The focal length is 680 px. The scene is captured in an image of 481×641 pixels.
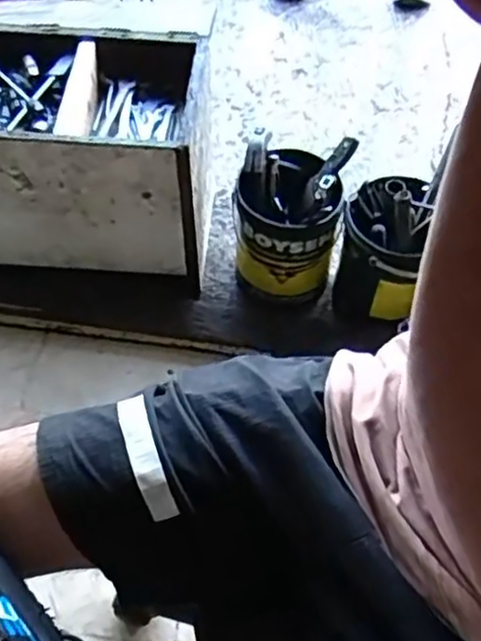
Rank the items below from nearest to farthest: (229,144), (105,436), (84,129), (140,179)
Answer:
1. (105,436)
2. (140,179)
3. (84,129)
4. (229,144)

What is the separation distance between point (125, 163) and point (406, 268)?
421 mm

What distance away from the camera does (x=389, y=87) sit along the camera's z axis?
170.1cm

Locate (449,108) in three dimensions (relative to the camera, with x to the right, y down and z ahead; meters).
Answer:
(0.514, -0.518, 1.678)

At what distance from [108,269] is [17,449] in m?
0.688

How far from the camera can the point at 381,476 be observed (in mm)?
423

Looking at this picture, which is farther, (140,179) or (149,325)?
(149,325)

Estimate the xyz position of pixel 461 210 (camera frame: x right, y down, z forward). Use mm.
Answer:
(81, -40, 247)

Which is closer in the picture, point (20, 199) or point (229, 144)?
point (20, 199)

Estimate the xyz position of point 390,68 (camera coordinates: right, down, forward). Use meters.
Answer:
(0.378, -0.634, 1.735)

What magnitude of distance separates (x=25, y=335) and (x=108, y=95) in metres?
0.401

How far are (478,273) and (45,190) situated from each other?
2.784ft

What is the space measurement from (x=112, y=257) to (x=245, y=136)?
0.634m

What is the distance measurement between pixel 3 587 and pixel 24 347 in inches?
28.45

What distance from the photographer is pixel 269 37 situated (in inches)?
72.14

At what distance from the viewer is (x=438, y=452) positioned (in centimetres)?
31.5

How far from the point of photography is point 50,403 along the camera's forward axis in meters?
1.067

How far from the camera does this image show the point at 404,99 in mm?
1677

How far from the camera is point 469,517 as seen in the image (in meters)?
0.317

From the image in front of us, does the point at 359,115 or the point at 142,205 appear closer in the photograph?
the point at 142,205

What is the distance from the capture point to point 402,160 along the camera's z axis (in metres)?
1.578

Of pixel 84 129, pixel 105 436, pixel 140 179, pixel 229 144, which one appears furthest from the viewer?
pixel 229 144

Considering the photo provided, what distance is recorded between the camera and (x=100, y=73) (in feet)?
3.603
